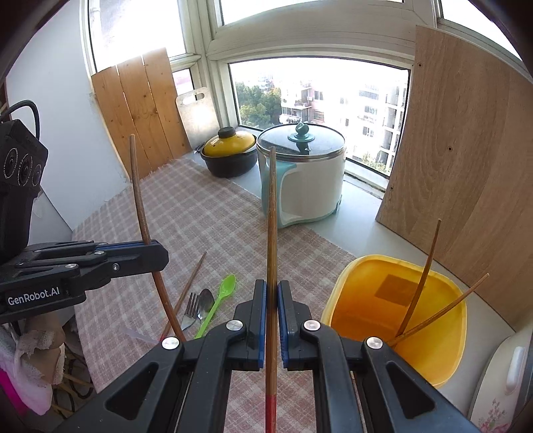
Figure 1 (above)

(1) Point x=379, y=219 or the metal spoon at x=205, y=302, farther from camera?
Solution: point x=379, y=219
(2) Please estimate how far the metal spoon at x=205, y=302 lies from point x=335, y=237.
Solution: 260 mm
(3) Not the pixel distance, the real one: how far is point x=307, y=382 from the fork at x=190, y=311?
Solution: 210 mm
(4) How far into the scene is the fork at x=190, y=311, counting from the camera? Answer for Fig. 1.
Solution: 299 mm
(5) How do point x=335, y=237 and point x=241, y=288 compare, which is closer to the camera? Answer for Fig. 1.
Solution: point x=241, y=288
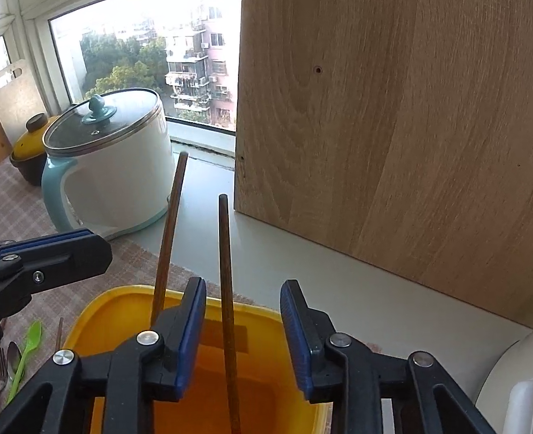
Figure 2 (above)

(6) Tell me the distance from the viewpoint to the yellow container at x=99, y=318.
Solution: 145 mm
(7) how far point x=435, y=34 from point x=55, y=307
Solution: 502 mm
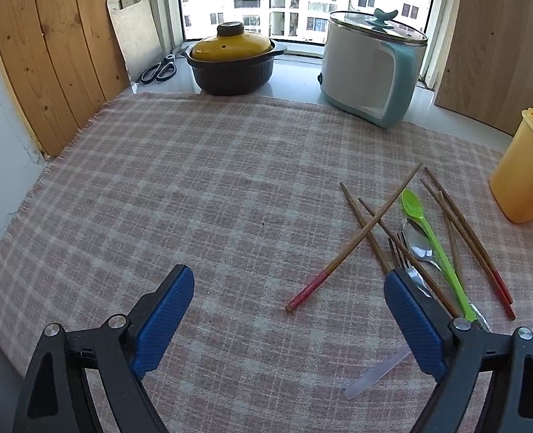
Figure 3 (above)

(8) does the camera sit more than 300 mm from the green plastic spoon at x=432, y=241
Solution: no
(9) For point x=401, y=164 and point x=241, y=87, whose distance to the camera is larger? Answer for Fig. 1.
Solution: point x=241, y=87
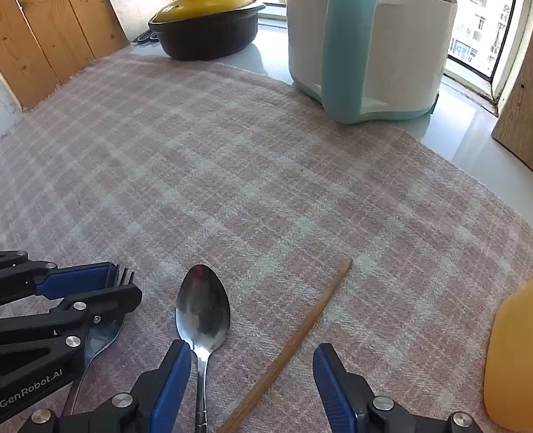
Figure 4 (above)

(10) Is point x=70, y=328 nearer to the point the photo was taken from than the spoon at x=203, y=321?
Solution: yes
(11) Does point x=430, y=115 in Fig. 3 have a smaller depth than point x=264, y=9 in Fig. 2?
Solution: no
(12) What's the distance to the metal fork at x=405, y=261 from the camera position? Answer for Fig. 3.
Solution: 233 mm
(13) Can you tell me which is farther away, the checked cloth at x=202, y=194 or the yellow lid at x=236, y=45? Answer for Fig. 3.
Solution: the yellow lid
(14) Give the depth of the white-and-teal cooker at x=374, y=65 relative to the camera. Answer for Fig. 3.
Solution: 288 mm
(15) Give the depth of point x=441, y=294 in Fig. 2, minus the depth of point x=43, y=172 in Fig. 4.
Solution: 43 mm
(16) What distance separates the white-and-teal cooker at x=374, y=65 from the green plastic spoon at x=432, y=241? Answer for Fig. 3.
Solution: 245 mm
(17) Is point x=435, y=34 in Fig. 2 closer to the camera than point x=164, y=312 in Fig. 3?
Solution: no
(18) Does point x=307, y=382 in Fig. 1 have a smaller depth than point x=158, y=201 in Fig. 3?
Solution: yes
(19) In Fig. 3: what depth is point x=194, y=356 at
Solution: 194 mm
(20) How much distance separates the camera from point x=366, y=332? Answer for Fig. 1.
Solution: 246 mm
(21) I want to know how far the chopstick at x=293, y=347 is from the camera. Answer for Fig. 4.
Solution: 143 mm
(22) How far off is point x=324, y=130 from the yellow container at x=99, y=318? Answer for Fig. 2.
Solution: 258 mm
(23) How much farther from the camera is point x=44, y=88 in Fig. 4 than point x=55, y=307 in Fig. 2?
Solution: 144 mm
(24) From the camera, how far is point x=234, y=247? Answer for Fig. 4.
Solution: 186 mm
